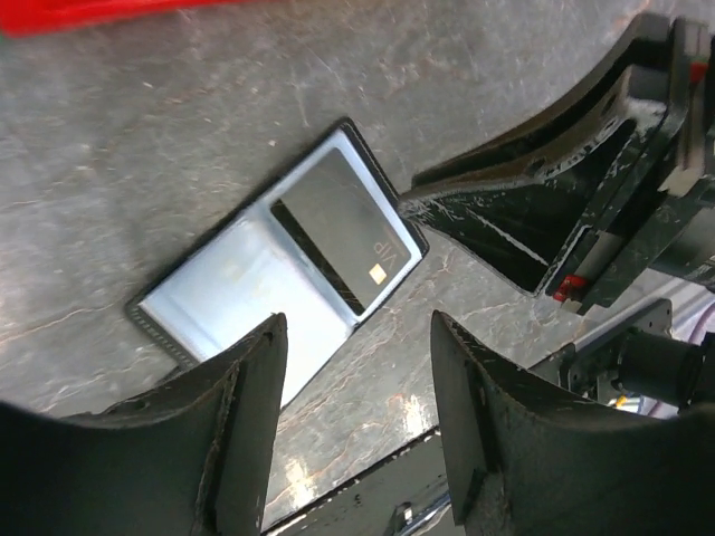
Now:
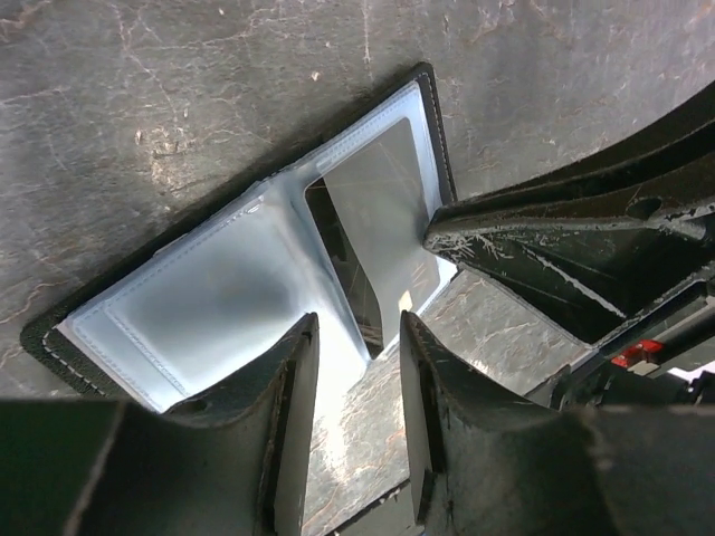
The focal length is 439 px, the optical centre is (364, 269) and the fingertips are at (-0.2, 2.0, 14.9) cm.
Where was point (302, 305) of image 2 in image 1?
[288, 286]
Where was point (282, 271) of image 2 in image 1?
[269, 263]
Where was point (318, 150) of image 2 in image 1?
[277, 183]
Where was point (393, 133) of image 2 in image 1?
[327, 159]
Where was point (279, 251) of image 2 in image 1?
[264, 249]
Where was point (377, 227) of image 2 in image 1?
[333, 223]
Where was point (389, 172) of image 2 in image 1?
[332, 184]
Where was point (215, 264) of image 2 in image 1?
[223, 261]
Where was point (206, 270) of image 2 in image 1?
[218, 266]
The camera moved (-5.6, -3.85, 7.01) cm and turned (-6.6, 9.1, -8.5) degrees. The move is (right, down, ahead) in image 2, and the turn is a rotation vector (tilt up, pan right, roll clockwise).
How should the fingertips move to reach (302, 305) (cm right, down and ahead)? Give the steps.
In image 1: (288, 286)
Lens distortion: small
Without the rotation = (288, 286) rotated by (6.6, -9.1, 8.5) degrees = (215, 218)
Shift in x = 215 - 302 = -87 px
Pixels from centre = 215 - 364 = -149 px
Depth = (focal length * move right - pixels from centre * move ahead) / shift = (439 * (-5.6) - (-149) * 7.01) / (-87) = (-2458.4 - (-1044.49)) / (-87) = -1413.91 / (-87) = 16.3 cm
Right of the camera = (x - centre x) * depth / focal length = (302 - 364) * 16.3 / 439 = -2.3 cm
Down from the camera = (y - centre y) * depth / focal length = (305 - 269) * 16.3 / 439 = 1.3 cm
From the fingertips = (right, down, depth) - fingertips = (-2.3, 1.3, 16.3) - (-0.2, 2.0, 14.9) = (-2.1, -0.7, 1.4) cm
Between the fingers? maybe
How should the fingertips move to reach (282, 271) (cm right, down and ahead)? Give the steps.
In image 1: (269, 263)
Lens distortion: small
Without the rotation = (269, 263) rotated by (6.6, -9.1, 8.5) degrees = (197, 190)
Shift in x = 197 - 282 = -85 px
Pixels from centre = 197 - 364 = -167 px
Depth = (focal length * move right - pixels from centre * move ahead) / shift = (439 * (-5.6) - (-167) * 7.01) / (-85) = (-2458.4 - (-1170.67)) / (-85) = -1287.73 / (-85) = 15.1 cm
Right of the camera = (x - centre x) * depth / focal length = (282 - 364) * 15.1 / 439 = -2.8 cm
Down from the camera = (y - centre y) * depth / focal length = (271 - 269) * 15.1 / 439 = 0.1 cm
From the fingertips = (right, down, depth) - fingertips = (-2.8, 0.1, 15.1) - (-0.2, 2.0, 14.9) = (-2.6, -1.9, 0.2) cm
Between the fingers? no
